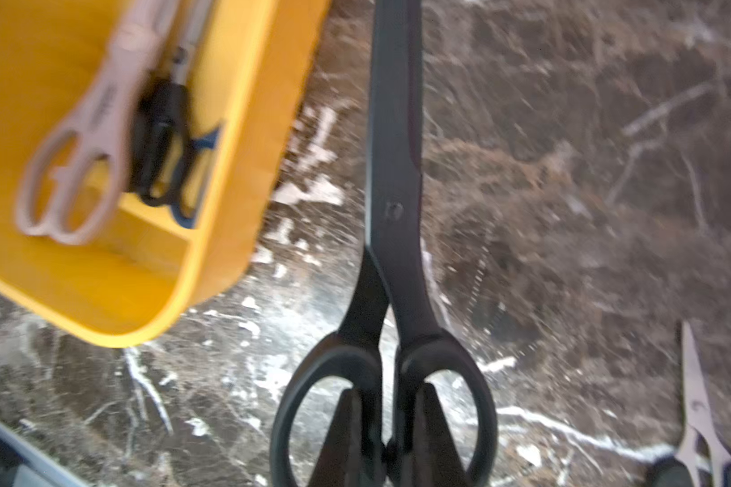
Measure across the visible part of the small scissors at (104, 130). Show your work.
Real size ≈ 14.8 cm
Edges: (42, 235), (176, 13)
Size in pixels = √((176 − 42)² + (235 − 13)²) = 259 px
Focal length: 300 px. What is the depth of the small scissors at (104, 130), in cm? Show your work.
Depth = focal length × real size ÷ size in pixels = 300 × 14.8 ÷ 259 = 17.1 cm
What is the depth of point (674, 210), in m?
0.153
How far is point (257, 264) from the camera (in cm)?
19.8
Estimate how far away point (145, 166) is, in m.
0.190
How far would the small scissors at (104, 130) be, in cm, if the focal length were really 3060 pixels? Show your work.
Depth = focal length × real size ÷ size in pixels = 3060 × 14.8 ÷ 259 = 174.9 cm
